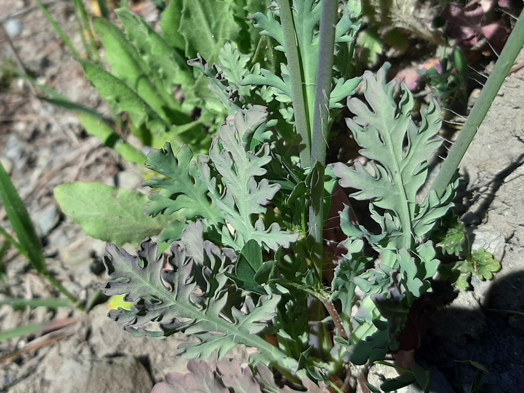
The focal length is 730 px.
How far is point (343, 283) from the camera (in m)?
0.32
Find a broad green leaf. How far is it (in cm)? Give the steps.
Location: (189, 297)
Edge pixels: (104, 258), (282, 353)
Size in the image = √((282 - 104)² + (353 - 258)²) = 202 px
Actual size ≈ 8.5 cm
Distance = focal length · actual size / size in the image = 730 · 8.5 / 202 = 30.7 cm
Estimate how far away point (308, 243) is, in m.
0.33
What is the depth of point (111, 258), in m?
0.30
